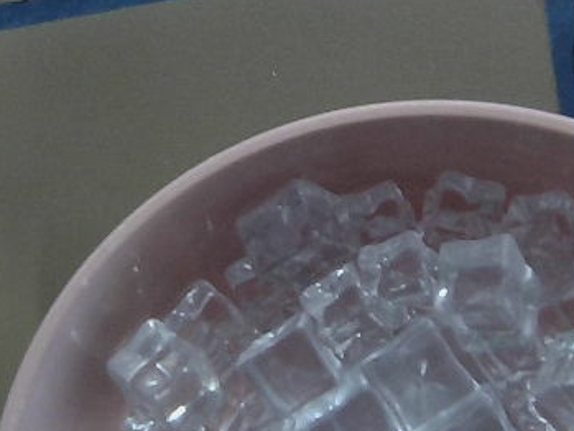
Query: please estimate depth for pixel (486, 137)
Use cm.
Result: Looks like 17.2 cm.
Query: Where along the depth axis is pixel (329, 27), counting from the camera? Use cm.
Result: 26.7 cm from the camera.
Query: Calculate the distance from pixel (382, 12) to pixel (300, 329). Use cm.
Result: Roughly 12.1 cm in a straight line.
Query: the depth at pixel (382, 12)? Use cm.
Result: Close to 26.5 cm.
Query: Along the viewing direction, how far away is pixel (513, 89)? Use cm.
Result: Roughly 25.9 cm.
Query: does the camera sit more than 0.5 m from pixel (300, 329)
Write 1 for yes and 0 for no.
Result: 0
